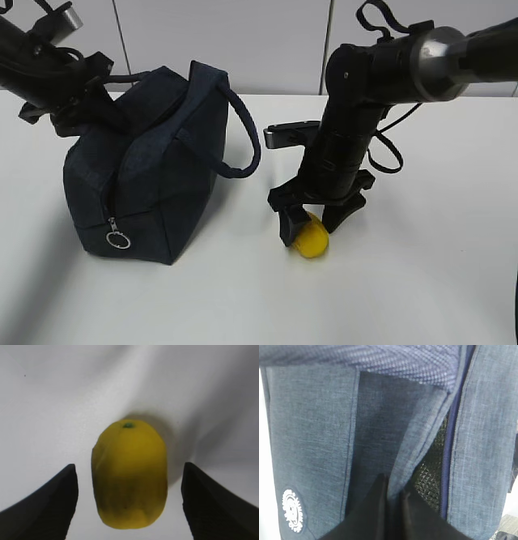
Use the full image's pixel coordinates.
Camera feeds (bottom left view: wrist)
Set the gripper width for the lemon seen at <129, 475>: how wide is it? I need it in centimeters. It measures about 4.2 centimeters.
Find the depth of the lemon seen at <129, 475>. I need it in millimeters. Its depth is about 99 millimeters.
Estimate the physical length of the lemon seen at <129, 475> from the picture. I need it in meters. Probably 0.062 meters.
